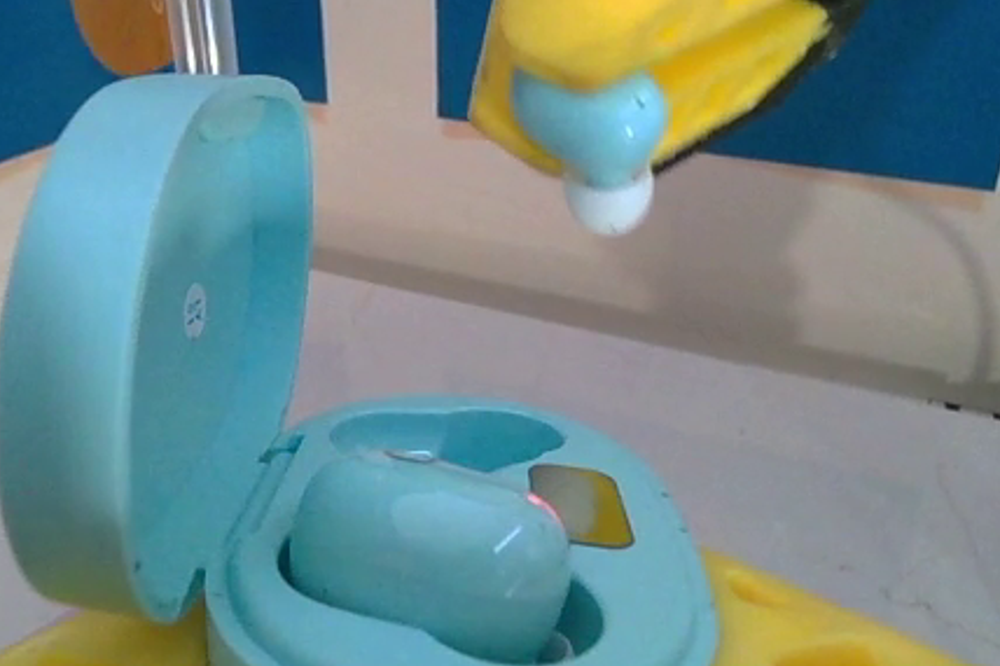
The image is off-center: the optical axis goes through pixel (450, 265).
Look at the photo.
1. From the gripper camera's point of view, where exactly is the lid? Please answer with x, y, z in mm using the axes x right, y down, z forward.
-21, 17, 56
2. Measured from the camera, what are the coordinates of the blue earbud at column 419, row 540 along x right, y down, z forward? Please use mm.
-2, 19, 63
